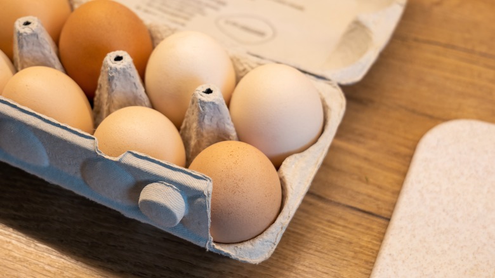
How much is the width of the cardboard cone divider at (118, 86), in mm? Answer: roughly 26 millimetres
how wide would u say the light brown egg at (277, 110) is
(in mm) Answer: About 44 millimetres across.
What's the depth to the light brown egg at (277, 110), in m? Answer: I'd estimate 0.363 metres.
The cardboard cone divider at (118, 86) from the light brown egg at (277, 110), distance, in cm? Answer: ~7.7 centimetres
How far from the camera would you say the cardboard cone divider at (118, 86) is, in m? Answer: 0.375 metres or so.
